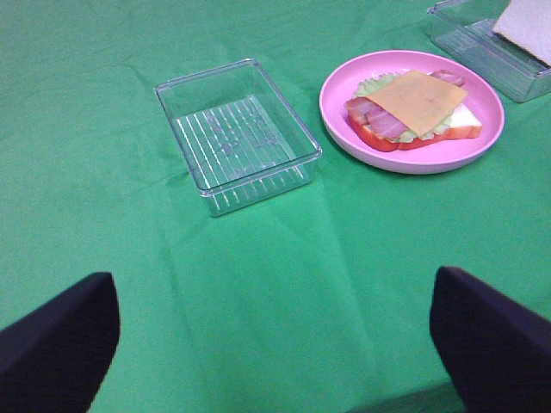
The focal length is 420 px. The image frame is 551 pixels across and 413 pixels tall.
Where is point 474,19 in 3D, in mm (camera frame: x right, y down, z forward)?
(314, -264, 671)

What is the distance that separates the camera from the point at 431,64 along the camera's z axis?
0.560m

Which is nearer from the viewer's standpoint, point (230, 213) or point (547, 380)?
point (547, 380)

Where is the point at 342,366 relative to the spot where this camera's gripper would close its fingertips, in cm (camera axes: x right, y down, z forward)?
(5.5, 11.1, 22.2)

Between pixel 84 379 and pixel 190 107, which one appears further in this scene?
pixel 190 107

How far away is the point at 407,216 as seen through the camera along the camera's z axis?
435 millimetres

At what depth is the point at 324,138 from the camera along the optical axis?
51.2 cm

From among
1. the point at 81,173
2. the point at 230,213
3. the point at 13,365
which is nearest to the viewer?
the point at 13,365

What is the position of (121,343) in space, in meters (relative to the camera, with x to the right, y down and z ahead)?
(-0.128, 0.131, 0.361)

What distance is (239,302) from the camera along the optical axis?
14.97 inches

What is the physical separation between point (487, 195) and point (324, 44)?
1.097 feet

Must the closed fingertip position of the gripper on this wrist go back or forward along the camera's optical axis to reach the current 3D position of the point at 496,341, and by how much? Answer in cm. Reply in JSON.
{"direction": "back", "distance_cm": 3.0}

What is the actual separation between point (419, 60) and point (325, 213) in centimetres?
26.9

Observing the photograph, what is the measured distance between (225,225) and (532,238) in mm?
300

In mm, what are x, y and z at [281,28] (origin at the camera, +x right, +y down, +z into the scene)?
(13, -253, 678)

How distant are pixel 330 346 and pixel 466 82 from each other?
37.5cm

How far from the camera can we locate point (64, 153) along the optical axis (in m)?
0.511

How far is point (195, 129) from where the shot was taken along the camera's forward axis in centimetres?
53.1

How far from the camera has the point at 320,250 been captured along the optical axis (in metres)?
0.412

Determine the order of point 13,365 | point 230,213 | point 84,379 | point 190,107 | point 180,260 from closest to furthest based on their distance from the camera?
1. point 13,365
2. point 84,379
3. point 180,260
4. point 230,213
5. point 190,107

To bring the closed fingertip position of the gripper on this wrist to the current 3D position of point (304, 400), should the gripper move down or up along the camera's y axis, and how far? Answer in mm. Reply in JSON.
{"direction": "down", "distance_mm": 131}

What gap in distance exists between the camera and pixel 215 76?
1.747 feet

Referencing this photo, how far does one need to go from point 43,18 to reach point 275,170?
22.19 inches

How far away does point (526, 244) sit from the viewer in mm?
409

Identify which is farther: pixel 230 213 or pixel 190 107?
pixel 190 107

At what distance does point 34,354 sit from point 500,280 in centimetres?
39.8

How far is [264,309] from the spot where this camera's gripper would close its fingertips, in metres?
0.266
